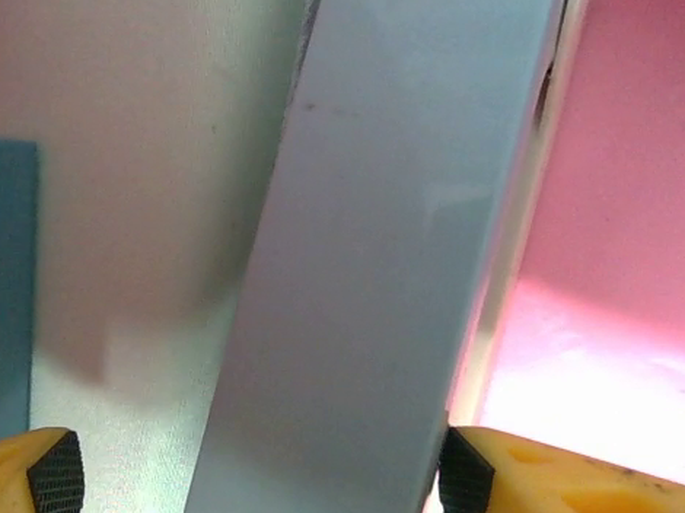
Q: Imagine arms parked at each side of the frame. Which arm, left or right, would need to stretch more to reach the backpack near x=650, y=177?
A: Left.
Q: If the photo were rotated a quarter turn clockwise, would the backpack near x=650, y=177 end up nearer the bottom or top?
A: Bottom.
